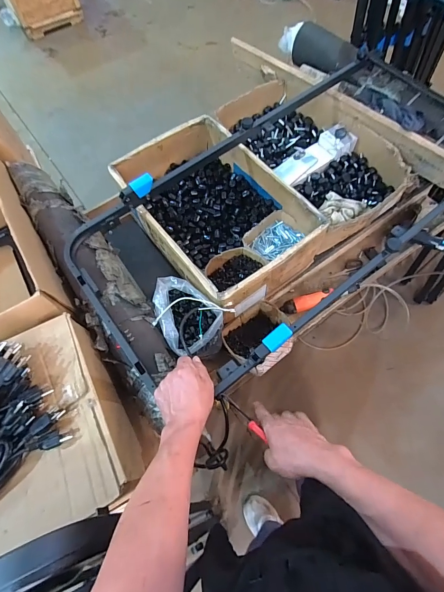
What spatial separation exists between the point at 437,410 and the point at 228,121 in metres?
1.419

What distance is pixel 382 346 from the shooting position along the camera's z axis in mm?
1459

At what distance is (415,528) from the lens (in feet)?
1.184

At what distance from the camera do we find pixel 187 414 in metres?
0.497

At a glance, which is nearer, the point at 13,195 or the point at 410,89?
the point at 13,195

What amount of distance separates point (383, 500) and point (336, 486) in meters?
0.057

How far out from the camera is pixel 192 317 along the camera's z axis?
728mm

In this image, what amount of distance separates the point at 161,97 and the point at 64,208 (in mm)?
1557

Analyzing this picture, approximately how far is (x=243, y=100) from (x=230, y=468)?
54.09 inches

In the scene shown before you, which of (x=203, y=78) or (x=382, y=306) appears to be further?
(x=203, y=78)

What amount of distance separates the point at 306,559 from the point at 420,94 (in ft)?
3.716

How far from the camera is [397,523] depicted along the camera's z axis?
0.372 m

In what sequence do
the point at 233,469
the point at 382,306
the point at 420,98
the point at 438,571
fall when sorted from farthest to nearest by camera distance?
the point at 382,306
the point at 233,469
the point at 420,98
the point at 438,571

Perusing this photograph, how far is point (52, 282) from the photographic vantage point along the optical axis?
0.690 metres

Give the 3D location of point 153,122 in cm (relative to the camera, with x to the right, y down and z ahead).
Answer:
(-43.2, -110.1, 200.3)

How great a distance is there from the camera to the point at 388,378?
142.3 cm

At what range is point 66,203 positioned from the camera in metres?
0.825

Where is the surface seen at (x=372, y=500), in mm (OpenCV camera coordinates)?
(187, 255, 393)

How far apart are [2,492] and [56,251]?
48.2 cm

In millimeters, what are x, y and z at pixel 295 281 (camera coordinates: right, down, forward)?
(210, -43, 905)

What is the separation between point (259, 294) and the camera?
0.796 meters

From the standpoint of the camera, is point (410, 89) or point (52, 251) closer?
point (52, 251)

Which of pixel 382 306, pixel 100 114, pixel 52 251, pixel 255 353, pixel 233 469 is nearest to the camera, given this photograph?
pixel 255 353
